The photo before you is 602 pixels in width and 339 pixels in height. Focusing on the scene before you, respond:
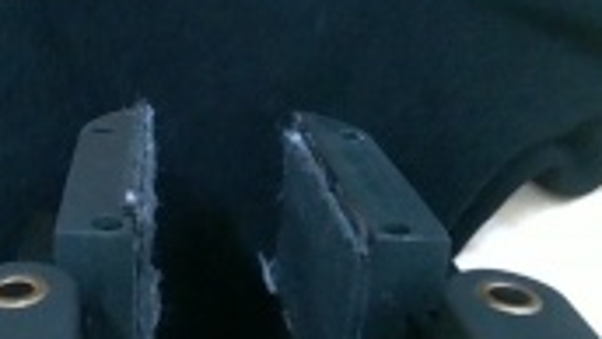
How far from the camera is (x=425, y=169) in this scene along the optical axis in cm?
12.8

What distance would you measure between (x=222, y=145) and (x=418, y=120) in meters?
0.036

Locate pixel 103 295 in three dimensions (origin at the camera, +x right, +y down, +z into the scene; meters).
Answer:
(-0.018, 0.012, 0.069)

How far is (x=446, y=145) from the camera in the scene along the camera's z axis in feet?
0.429

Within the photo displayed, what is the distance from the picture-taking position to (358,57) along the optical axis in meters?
0.141

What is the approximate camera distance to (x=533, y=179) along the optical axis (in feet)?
0.444

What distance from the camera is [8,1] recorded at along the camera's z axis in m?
0.127

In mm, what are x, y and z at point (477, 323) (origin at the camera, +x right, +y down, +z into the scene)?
(14, 13, 67)

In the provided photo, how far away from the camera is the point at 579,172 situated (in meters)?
0.140

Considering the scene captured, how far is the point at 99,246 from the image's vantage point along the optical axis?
0.223 ft

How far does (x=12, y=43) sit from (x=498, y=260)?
85 mm

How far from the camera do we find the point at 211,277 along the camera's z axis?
0.104m

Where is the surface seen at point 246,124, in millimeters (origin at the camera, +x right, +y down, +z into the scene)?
(-9, -7, 123)

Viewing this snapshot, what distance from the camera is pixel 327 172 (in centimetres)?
8.7

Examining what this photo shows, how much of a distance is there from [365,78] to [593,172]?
42mm

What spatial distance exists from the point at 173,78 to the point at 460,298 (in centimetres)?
7.0
